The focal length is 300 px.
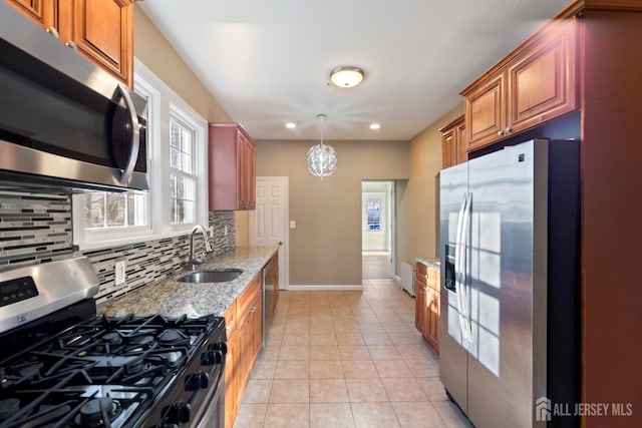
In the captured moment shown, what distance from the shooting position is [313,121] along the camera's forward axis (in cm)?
428

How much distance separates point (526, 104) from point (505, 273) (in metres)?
1.03

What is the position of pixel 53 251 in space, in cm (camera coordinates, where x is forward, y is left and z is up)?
(128, 114, -16)

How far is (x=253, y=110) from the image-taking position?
3824 millimetres

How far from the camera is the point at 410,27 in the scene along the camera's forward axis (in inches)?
82.9

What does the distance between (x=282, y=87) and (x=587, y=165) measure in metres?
2.62

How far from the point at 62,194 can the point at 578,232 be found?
2371 millimetres

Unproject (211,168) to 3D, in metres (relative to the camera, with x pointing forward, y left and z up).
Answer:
(3.27, 1.20, 0.49)

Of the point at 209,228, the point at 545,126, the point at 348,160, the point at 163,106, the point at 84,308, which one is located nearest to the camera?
the point at 84,308

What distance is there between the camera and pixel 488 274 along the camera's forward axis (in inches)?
65.2

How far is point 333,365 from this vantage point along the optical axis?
273 cm

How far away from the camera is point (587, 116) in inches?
55.4

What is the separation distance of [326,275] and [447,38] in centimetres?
410

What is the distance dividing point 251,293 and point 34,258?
1.39 meters

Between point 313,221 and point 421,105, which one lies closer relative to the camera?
point 421,105

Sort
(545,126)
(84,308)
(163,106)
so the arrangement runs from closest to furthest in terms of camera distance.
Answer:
(84,308) → (545,126) → (163,106)

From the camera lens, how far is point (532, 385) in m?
1.39

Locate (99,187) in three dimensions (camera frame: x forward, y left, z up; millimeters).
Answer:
(1047, 775, 91)

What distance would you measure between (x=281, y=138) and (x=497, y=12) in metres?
3.83

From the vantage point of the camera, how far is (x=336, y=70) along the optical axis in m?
2.71

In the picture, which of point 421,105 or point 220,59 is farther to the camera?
point 421,105

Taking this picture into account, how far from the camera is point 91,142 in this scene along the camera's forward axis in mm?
902

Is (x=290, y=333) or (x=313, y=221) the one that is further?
(x=313, y=221)
